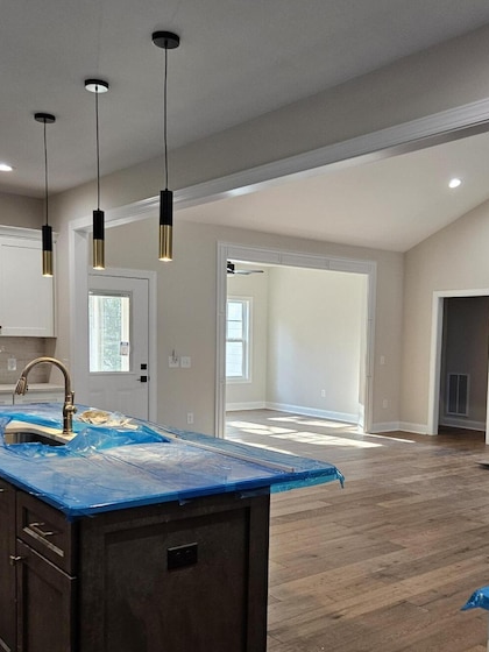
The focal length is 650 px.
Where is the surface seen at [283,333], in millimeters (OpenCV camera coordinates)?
(717, 151, 11858)

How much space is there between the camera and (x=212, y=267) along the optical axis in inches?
321

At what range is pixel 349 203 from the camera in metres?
7.91

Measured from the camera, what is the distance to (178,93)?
3.79 metres

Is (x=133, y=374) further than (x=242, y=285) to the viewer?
No

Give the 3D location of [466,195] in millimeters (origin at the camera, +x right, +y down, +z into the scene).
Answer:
(2826, -1655, 8311)

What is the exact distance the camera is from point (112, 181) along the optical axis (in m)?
5.58

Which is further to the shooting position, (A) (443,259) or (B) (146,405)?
(A) (443,259)

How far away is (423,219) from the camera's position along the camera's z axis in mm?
8791

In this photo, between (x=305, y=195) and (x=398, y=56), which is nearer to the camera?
(x=398, y=56)

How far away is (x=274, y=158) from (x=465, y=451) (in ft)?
17.4

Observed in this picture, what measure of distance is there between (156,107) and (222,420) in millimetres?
4779

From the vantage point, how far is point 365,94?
341 cm

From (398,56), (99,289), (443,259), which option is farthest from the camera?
(443,259)

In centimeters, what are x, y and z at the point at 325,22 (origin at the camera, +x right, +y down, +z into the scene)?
(35, -129, 290)

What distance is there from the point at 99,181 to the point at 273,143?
220 centimetres

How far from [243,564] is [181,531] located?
301 mm

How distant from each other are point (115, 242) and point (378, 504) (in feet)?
13.5

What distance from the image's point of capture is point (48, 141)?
476cm

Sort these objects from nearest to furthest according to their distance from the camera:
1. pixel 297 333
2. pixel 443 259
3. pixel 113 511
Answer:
pixel 113 511 → pixel 443 259 → pixel 297 333

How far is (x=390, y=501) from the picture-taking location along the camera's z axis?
208 inches

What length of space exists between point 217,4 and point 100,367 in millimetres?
5043

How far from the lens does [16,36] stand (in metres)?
3.17
